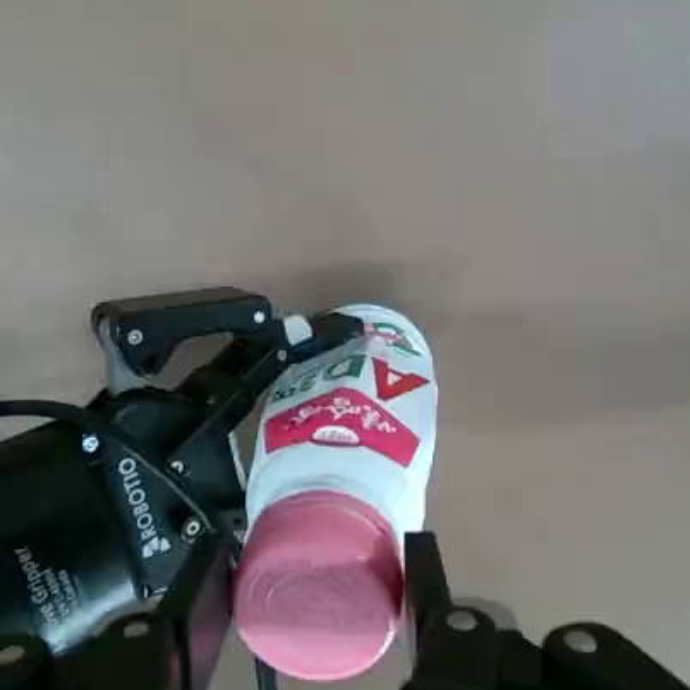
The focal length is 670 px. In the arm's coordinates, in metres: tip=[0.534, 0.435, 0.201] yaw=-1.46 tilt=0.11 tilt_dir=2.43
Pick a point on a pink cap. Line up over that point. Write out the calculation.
Pink cap: at (320, 589)
Spot straight below the gripper: (323, 558)
Error right in the picture: about 0.001 m
Error up in the picture: about -0.003 m
Picture right, in the arm's axes = (cos(yaw), sin(yaw)) = (cos(-1.46), sin(-1.46)) = (0.111, -0.994)
Picture up, in the arm's axes = (-sin(yaw), cos(yaw)) = (0.994, 0.111)
Move = error right * picture right + error up * picture up = 0.001 * (0.111, -0.994) + (-0.003) * (0.994, 0.111) = (-0.003, -0.001) m
Target = tip + move = (0.534, 0.435) + (-0.003, -0.001) = (0.531, 0.434) m
Length of the move = sqrt((-0.003)^2 + (-0.001)^2) = 0.003 m
Lined up before the move (within 0.02 m)? 0.003 < 0.02, so yes
